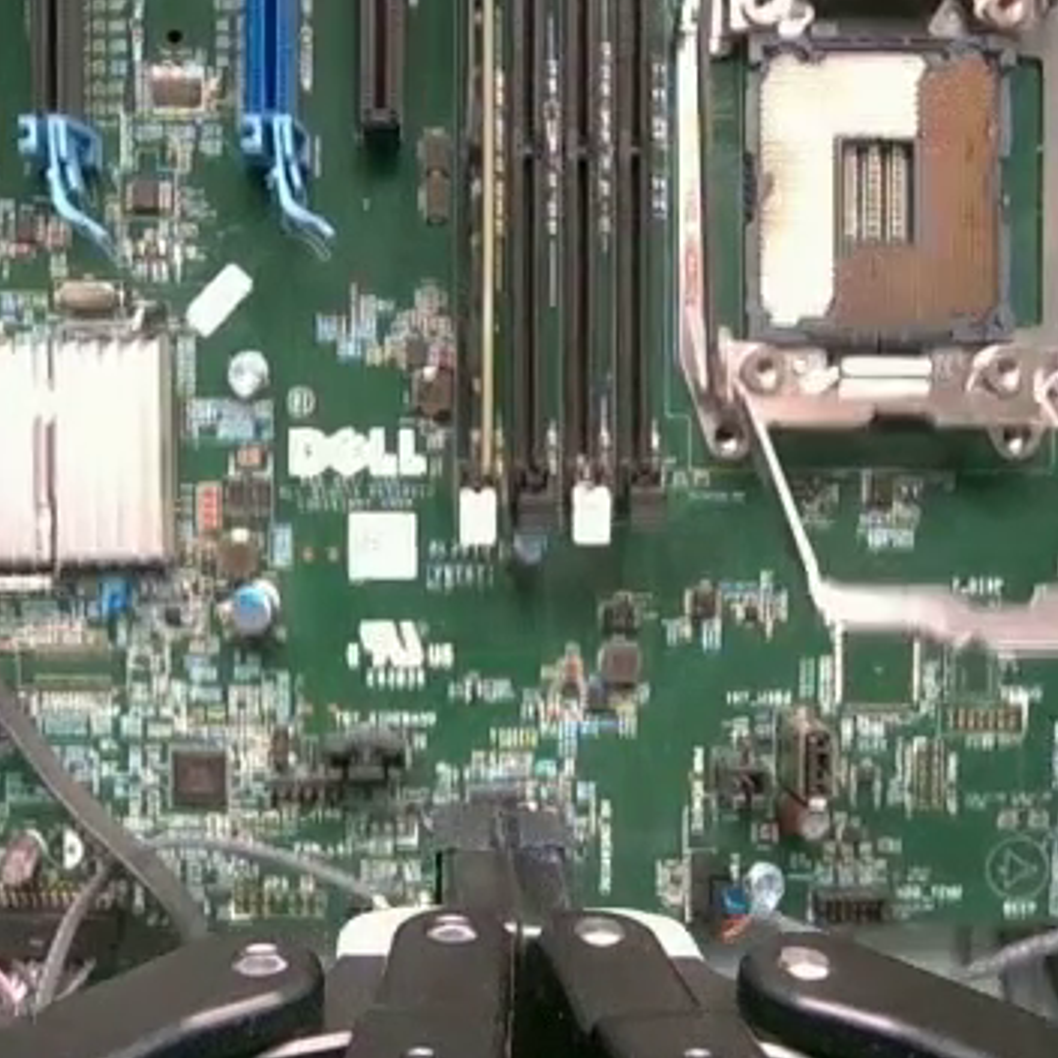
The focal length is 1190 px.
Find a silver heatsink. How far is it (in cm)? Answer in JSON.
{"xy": [49, 434], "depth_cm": 22.2}
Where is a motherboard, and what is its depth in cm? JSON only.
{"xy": [590, 338], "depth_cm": 22.7}
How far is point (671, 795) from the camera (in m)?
0.231
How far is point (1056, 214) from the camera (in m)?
0.228
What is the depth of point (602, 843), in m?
0.231
